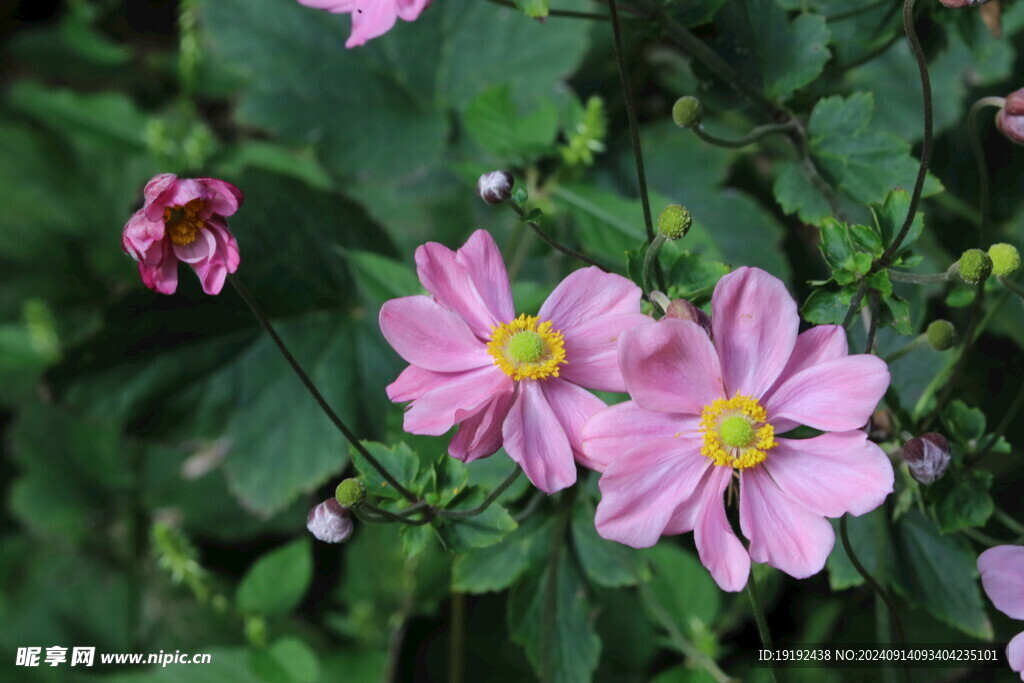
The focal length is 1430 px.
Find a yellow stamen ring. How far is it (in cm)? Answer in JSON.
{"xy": [527, 348], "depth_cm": 28.2}
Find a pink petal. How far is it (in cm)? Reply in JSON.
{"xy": [753, 330], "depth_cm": 26.9}
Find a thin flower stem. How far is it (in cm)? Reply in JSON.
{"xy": [313, 389], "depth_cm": 27.9}
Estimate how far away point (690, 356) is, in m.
0.267
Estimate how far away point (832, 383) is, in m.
0.267
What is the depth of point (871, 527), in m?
0.337
